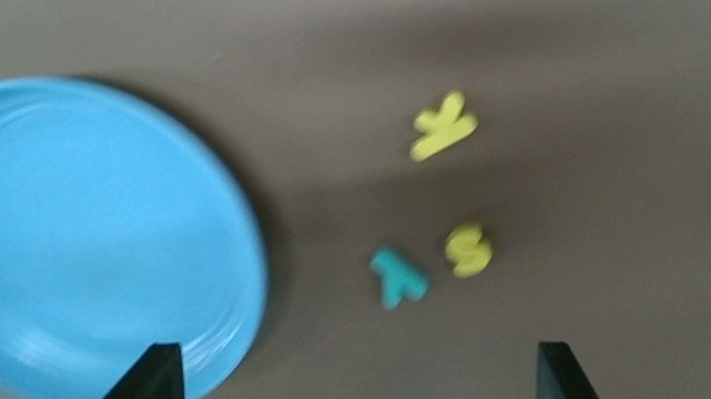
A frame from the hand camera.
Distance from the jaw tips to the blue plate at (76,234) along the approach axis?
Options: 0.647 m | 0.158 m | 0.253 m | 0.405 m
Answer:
0.158 m
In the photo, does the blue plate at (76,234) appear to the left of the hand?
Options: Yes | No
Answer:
Yes
